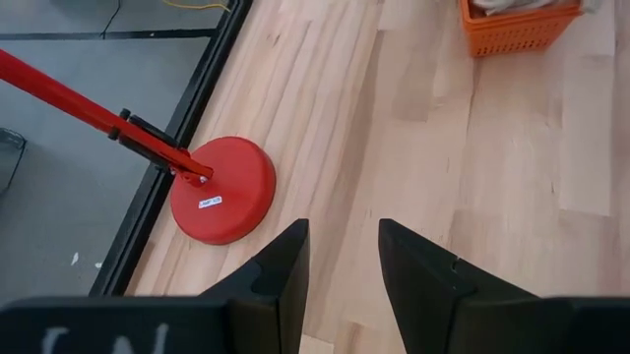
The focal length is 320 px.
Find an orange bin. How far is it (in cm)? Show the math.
Position in the image: (524, 30)
Opposite edges: (464, 28), (565, 28)
Apparent size = 565 - 464 = 101 px
Actual size ≈ 10.4 cm
Depth = focal length · actual size / apparent size = 320 · 10.4 / 101 = 33.0 cm
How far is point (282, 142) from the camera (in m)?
0.443
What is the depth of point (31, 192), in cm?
195.8
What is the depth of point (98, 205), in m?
1.744
